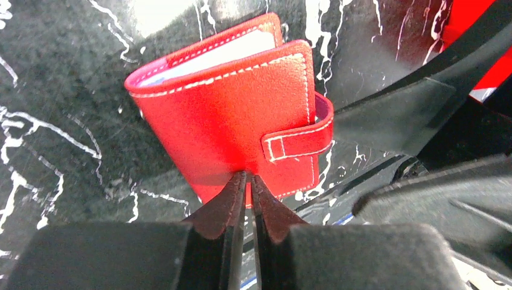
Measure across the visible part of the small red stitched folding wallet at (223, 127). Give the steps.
Physical size ≈ 7.5 cm
Opposite edges: (167, 152), (314, 89)
Apparent size = √((314 − 167)² + (152 − 89)²) = 160 px
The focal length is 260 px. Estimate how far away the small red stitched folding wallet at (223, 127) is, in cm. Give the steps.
Distance = focal length × physical size / apparent size = 260 × 7.5 / 160 = 12.2 cm
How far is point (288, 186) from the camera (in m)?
0.163
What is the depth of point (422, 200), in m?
0.101
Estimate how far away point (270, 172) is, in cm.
14.9
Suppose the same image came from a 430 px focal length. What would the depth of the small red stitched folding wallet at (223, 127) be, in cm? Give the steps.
Distance = focal length × physical size / apparent size = 430 × 7.5 / 160 = 20.2 cm
